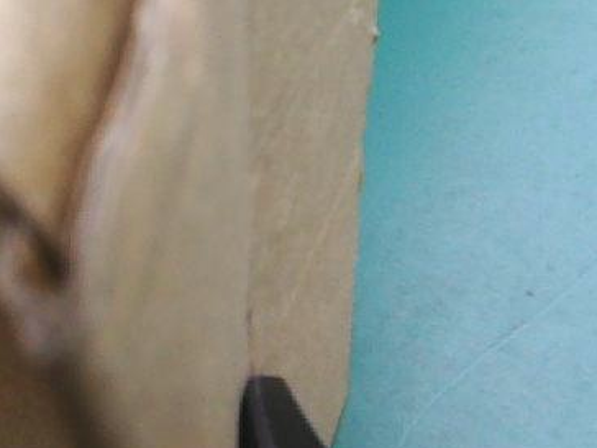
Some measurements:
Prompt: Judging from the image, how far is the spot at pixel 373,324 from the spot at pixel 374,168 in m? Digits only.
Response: 0.047

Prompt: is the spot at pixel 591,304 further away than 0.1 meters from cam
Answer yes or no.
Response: yes

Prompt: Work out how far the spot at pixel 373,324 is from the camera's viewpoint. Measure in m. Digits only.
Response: 0.226

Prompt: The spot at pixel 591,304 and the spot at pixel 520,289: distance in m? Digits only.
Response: 0.017

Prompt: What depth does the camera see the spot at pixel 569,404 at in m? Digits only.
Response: 0.214

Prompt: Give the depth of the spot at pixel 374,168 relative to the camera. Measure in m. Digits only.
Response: 0.244

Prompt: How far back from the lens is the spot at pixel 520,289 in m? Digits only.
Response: 0.226

